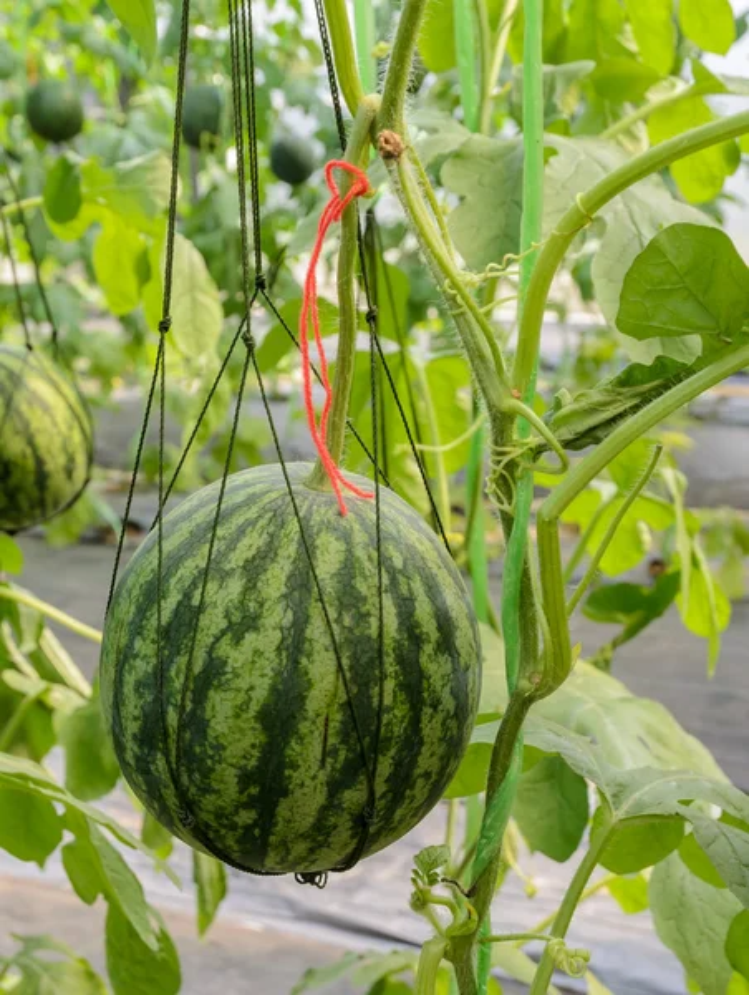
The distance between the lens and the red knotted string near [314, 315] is 38.9 inches.
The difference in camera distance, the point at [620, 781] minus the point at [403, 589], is 7.9 inches.
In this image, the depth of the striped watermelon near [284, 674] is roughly 36.1 inches.
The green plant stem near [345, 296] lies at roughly 36.9 inches from the camera.
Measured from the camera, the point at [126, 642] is 38.0 inches away.
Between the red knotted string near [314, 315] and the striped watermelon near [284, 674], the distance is 7.4 inches.
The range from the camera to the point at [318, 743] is 36.3 inches.
